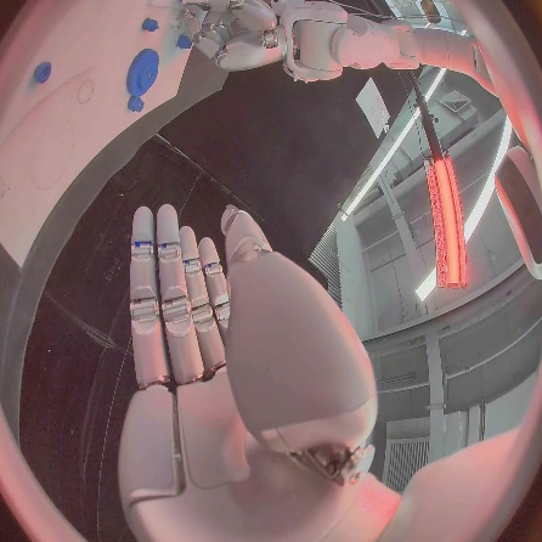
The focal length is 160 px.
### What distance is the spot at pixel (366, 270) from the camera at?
~2.51 metres

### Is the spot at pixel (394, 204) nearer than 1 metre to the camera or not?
No

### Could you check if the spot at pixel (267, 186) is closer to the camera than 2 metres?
Yes

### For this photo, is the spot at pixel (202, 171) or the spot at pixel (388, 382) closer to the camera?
The spot at pixel (202, 171)

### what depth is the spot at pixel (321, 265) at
~1.56 metres

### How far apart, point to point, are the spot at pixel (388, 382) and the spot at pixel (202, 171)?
~2.80 metres

